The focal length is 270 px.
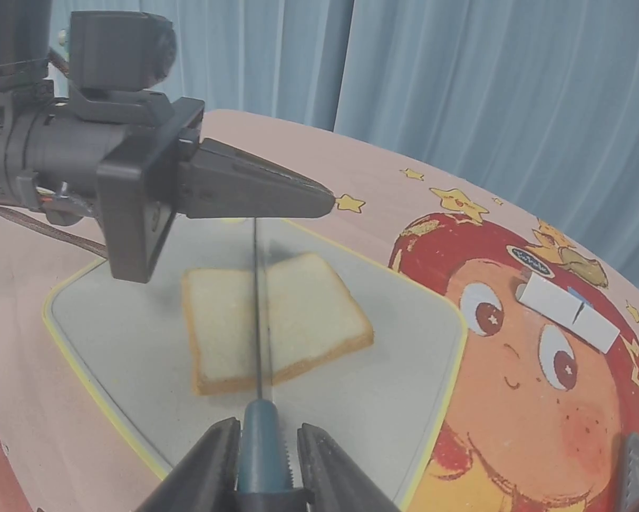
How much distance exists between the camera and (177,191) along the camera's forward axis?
4.35 inches

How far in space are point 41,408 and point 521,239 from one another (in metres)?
0.48

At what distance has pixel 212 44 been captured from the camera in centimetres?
97.9

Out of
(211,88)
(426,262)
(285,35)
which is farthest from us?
(211,88)

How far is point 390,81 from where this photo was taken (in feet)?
2.63

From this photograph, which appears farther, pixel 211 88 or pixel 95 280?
pixel 211 88

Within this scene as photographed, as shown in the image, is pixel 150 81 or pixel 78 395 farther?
pixel 78 395

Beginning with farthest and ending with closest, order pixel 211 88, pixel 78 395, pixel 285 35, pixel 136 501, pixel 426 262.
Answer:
1. pixel 211 88
2. pixel 285 35
3. pixel 426 262
4. pixel 78 395
5. pixel 136 501

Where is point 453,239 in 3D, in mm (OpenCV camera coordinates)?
(139, -18, 277)

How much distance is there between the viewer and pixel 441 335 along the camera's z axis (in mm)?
176

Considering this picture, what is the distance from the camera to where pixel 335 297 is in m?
0.17

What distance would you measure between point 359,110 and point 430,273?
2.671 feet

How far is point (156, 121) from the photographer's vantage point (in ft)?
0.29

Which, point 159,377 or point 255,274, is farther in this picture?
point 255,274

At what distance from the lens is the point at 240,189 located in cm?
11.7

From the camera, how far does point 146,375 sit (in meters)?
0.12

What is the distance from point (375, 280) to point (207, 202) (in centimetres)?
13.3

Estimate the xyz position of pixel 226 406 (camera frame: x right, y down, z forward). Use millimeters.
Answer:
(-44, 74, 117)

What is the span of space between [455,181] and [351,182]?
189 millimetres

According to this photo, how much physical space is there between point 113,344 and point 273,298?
10.3 centimetres

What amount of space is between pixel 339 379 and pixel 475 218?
28.8 centimetres

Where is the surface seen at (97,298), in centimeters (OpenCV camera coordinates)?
(-15.0, 2.6, 14.7)

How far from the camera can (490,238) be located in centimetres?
29.8
